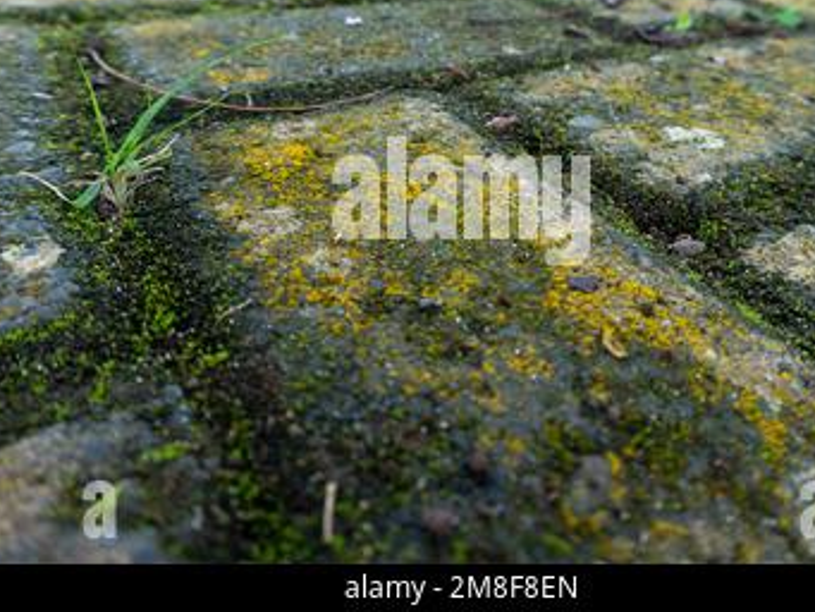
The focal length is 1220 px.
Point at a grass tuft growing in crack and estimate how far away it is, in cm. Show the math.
Position in the image: (135, 144)
Edge pixels: (72, 206), (273, 39)
Span in the image = √((273 - 72)² + (206 - 39)²) = 261 px
Actual span ≈ 7.4 cm
Depth = focal length · actual span / span in the image = 1220 · 7.4 / 261 = 34.6 cm
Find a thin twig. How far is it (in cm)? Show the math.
Position in the image: (225, 106)
Edge pixels: (92, 60), (390, 89)
Span in the image = √((390 - 92)² + (89 - 60)²) = 299 px
Actual span ≈ 10.5 cm
Depth = focal length · actual span / span in the image = 1220 · 10.5 / 299 = 42.8 cm
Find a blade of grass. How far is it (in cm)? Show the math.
Position in the image: (96, 113)
Edge pixels: (80, 60), (108, 166)
Span in the image = √((108 - 80)² + (166 - 60)²) = 110 px
Actual span ≈ 3.1 cm
Depth = focal length · actual span / span in the image = 1220 · 3.1 / 110 = 34.4 cm
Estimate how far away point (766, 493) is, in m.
0.279
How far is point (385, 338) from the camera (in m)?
0.304
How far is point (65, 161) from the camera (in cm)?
36.6
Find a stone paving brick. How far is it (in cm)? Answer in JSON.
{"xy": [713, 103], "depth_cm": 44.0}
